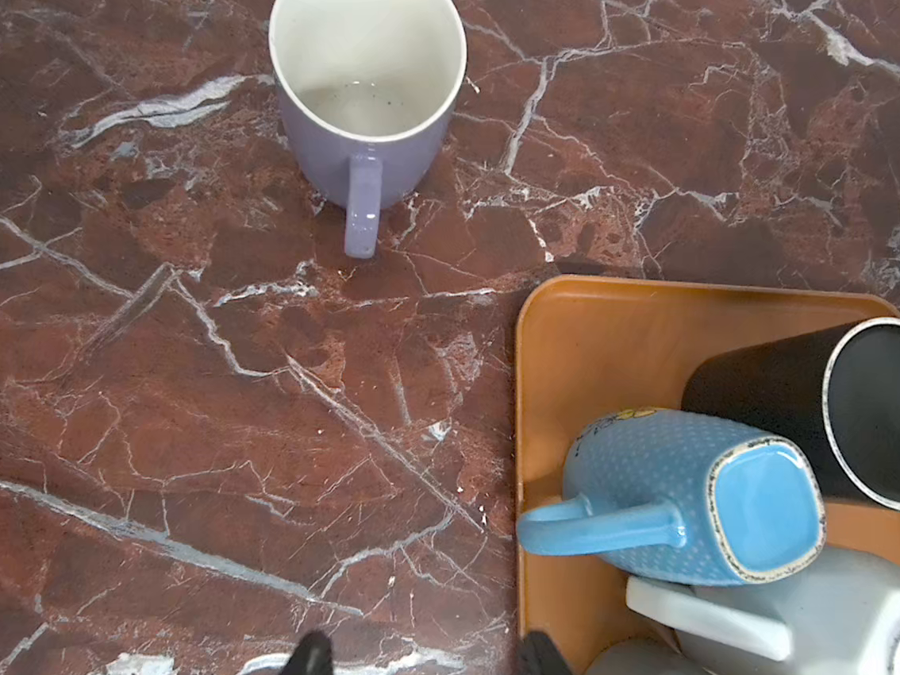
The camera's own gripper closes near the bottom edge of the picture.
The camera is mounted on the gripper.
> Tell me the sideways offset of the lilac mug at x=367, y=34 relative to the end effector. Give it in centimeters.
left by 2.6
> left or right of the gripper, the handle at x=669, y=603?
right
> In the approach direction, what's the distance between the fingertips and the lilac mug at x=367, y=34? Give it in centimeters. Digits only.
25.7
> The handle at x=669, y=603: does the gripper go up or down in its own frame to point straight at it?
down
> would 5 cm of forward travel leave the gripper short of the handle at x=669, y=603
yes
